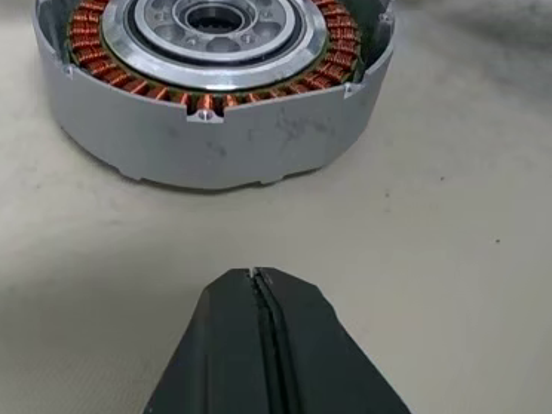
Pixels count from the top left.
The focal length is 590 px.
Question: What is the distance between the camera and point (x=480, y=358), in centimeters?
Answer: approximately 12.4 centimeters

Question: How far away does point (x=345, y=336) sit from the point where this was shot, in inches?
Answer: approximately 3.0 inches

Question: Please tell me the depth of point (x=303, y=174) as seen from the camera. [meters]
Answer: approximately 0.154 meters

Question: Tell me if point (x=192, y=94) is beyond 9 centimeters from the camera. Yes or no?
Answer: yes

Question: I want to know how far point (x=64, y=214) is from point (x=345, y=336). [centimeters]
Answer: approximately 8.3 centimeters

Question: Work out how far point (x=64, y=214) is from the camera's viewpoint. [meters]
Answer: approximately 0.134 meters

